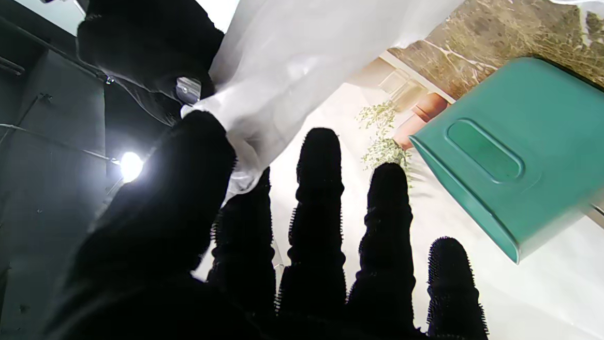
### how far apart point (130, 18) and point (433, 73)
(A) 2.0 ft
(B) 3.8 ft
A

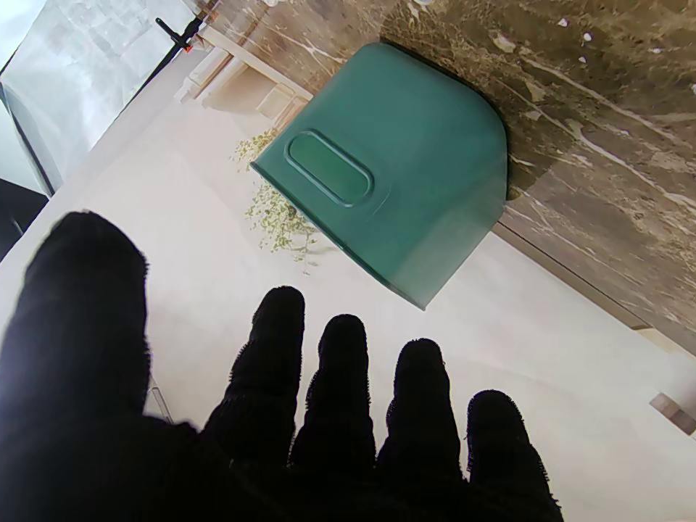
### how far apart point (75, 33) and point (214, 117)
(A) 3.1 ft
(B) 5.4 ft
B

